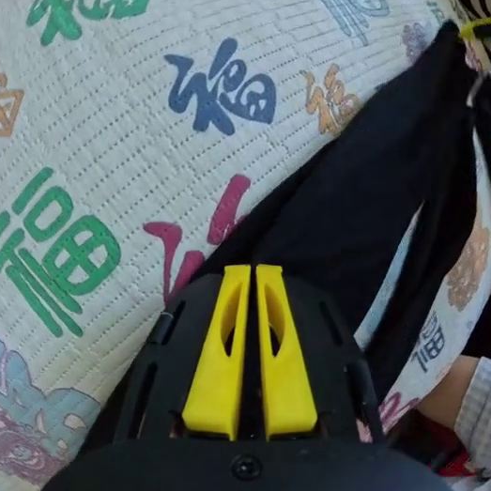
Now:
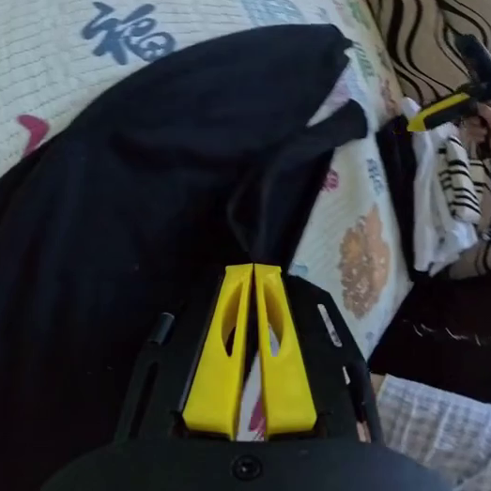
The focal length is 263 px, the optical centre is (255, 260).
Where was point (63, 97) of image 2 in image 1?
[183, 192]
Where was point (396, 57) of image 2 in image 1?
[471, 8]
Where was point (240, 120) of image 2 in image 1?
[360, 165]
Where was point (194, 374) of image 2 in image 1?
on the gripper
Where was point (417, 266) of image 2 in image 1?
out of view
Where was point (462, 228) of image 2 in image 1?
out of view
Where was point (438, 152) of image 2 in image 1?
out of view
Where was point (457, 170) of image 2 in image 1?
out of view
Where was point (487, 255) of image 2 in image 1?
out of view
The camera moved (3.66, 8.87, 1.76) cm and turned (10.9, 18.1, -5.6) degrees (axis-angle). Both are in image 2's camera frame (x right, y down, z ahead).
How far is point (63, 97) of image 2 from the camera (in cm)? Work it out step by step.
In image 1: (183, 192)
Lens distortion: too large to triangulate
Estimated depth ≈ 12.7 cm
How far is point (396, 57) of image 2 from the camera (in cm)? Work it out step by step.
In image 1: (471, 8)
Lens distortion: too large to triangulate
Estimated depth ≈ 53.1 cm
